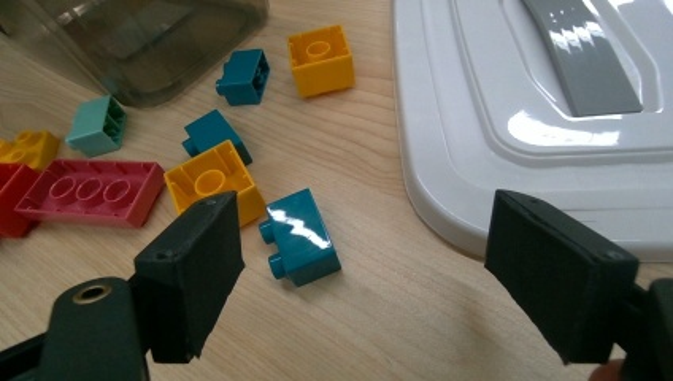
Query: how far the teal brick at (302, 237) from the white lid at (538, 111)
Tell me briefly.
Result: approx 11.7 centimetres
Query: Which sits closer to the camera, the yellow brick at (213, 181) or the pink flat brick at (91, 192), in this frame? Tell me briefly.
Result: The yellow brick, it seems.
Query: between the white lid and the teal brick at (302, 237) which is further from camera
Answer in a sentence.
Result: The more distant is the white lid.
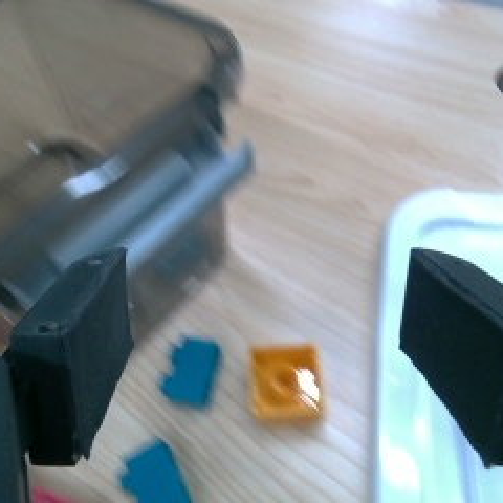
Query: how far the teal brick at (191, 369) from the orange brick at (288, 382)
Tell me briefly.
Result: approx 4.7 centimetres
